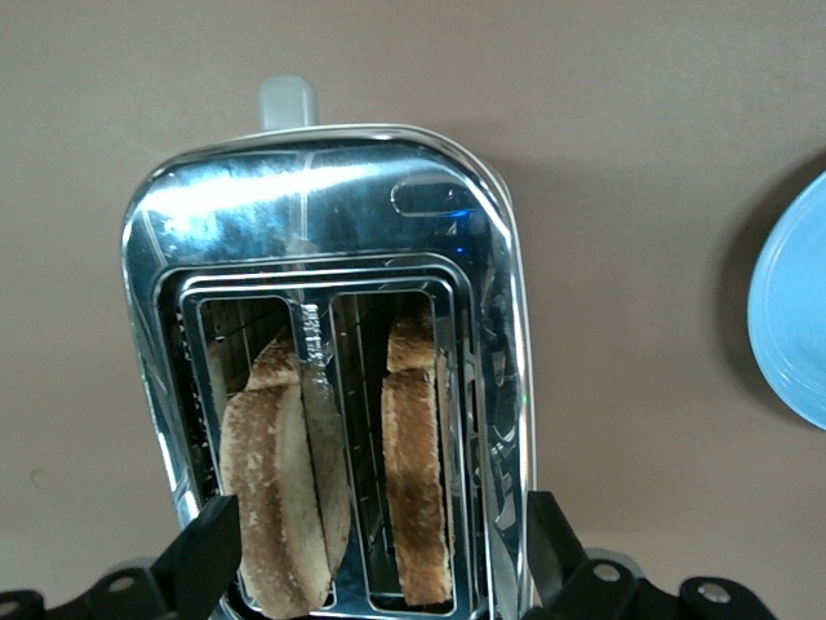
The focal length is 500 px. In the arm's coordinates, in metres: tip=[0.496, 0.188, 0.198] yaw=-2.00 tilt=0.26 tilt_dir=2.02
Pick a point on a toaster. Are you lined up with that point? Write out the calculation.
Toaster: pixel (302, 231)
Going straight down, the gripper lands at: (385, 504)
Gap right in the picture: about -0.032 m
Gap up in the picture: about 0.087 m
Picture right, in the arm's axes = (cos(yaw), sin(yaw)) = (cos(-2.00), sin(-2.00)) = (-0.416, -0.909)
Picture up, in the arm's axes = (-sin(yaw), cos(yaw)) = (0.909, -0.416)
Move = gap right * picture right + gap up * picture up = -0.032 * (-0.416, -0.909) + 0.087 * (0.909, -0.416) = (0.092, -0.007) m
Goal = tip + move = (0.496, 0.188) + (0.092, -0.007) = (0.588, 0.181) m
Length of the move = sqrt(0.092^2 + (-0.007)^2) = 0.092 m
Lined up (within 0.02 m)? 0.092 >= 0.02, so no
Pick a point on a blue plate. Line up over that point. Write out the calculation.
Blue plate: pixel (787, 296)
Going straight down, the gripper lands at: (385, 504)
Gap right in the picture: about 0.214 m
Gap up in the picture: about 0.024 m
Picture right, in the arm's axes = (cos(yaw), sin(yaw)) = (cos(-2.00), sin(-2.00)) = (-0.416, -0.909)
Picture up, in the arm's axes = (-sin(yaw), cos(yaw)) = (0.909, -0.416)
Move = gap right * picture right + gap up * picture up = 0.214 * (-0.416, -0.909) + 0.024 * (0.909, -0.416) = (-0.067, -0.205) m
Goal = tip + move = (0.496, 0.188) + (-0.067, -0.205) = (0.429, -0.017) m
Length of the move = sqrt((-0.067)^2 + (-0.205)^2) = 0.216 m
Lined up already (within 0.02 m)? 0.216 >= 0.02, so no
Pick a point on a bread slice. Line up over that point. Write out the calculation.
Bread slice: pixel (408, 390)
Going straight down, the gripper lands at: (385, 504)
Gap right in the picture: about 0.007 m
Gap up in the picture: about 0.036 m
Picture right, in the arm's axes = (cos(yaw), sin(yaw)) = (cos(-2.00), sin(-2.00)) = (-0.416, -0.909)
Picture up, in the arm's axes = (-sin(yaw), cos(yaw)) = (0.909, -0.416)
Move = gap right * picture right + gap up * picture up = 0.007 * (-0.416, -0.909) + 0.036 * (0.909, -0.416) = (0.030, -0.021) m
Goal = tip + move = (0.496, 0.188) + (0.030, -0.021) = (0.526, 0.167) m
Length of the move = sqrt(0.030^2 + (-0.021)^2) = 0.037 m
Lined up already (within 0.02 m)? 0.037 >= 0.02, so no
